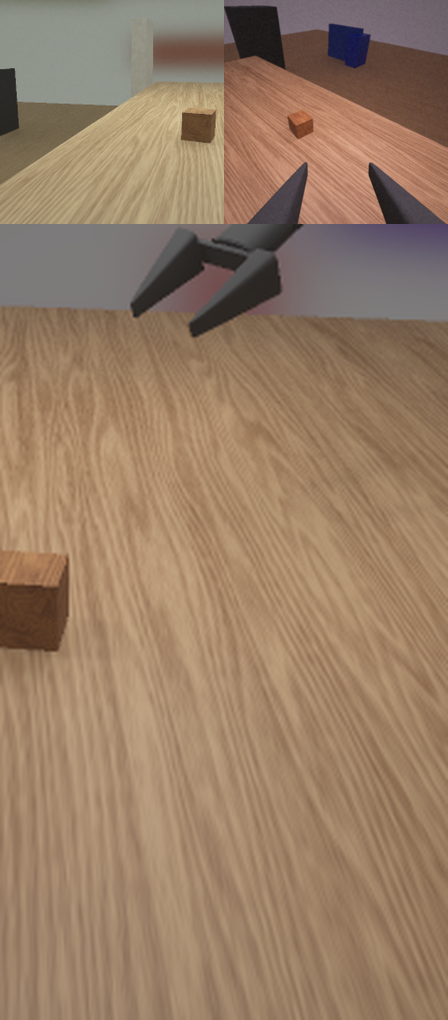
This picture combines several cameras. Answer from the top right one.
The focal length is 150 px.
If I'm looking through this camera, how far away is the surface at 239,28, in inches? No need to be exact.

63 in, roughly.

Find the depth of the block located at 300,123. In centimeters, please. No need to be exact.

It's roughly 37 cm from the lens.

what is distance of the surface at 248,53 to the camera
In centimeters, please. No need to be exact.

Maybe 177 cm.

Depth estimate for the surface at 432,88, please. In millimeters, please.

2378 mm, roughly.

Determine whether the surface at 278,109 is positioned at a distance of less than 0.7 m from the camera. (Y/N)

Y.

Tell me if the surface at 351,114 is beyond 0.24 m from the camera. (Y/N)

Y.

